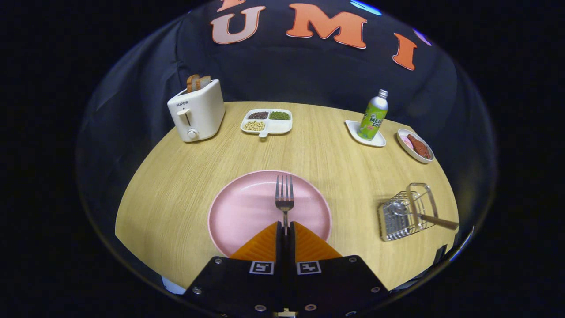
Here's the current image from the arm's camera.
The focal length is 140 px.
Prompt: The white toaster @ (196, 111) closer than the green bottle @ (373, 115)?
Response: Yes.

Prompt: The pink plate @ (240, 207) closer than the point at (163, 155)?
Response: Yes.

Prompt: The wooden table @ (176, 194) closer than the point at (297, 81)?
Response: Yes.

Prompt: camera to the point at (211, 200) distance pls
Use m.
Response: 0.247

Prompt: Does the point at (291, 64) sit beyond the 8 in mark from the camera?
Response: Yes.

